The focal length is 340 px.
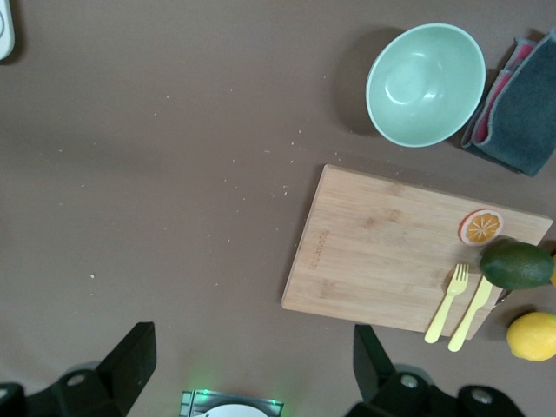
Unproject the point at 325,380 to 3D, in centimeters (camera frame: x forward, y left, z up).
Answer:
(62.4, -8.4, -31.8)

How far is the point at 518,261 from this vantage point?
423mm

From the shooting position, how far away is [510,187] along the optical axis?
1.479 feet

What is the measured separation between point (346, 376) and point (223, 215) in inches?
15.54

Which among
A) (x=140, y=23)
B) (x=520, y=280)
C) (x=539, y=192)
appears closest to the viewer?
(x=140, y=23)

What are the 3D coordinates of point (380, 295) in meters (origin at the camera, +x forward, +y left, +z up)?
(0.514, -0.154, -0.132)

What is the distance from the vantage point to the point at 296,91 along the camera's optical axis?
394mm

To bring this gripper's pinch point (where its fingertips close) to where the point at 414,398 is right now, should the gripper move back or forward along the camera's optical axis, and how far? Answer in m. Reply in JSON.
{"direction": "back", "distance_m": 0.067}

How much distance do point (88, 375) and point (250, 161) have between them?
34.4 cm

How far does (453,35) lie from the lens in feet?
1.063

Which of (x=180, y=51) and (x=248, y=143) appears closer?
(x=180, y=51)

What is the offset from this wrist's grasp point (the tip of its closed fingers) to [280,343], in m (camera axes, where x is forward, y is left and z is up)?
(0.415, -0.011, -0.171)

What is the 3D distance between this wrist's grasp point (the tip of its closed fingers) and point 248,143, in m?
0.296

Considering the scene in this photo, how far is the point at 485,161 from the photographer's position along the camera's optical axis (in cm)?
43.4

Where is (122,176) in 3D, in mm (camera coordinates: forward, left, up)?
(439, 207, 44)

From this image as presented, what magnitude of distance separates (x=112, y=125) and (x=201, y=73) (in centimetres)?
12.9

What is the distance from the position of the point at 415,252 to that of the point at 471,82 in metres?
0.235

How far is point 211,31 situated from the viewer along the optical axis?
14.35 inches

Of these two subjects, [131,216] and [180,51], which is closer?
[180,51]

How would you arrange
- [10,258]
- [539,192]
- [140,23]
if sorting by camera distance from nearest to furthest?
1. [140,23]
2. [539,192]
3. [10,258]

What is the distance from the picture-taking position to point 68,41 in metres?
0.367

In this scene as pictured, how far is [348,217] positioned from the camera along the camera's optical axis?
452 millimetres

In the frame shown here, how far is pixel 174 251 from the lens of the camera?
1.616 feet

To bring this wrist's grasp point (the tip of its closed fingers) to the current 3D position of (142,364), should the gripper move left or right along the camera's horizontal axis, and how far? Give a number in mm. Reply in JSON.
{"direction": "left", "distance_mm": 45}

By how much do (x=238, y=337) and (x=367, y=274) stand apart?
0.810 feet

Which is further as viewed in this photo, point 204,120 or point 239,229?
point 239,229

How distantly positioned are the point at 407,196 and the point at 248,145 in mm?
216
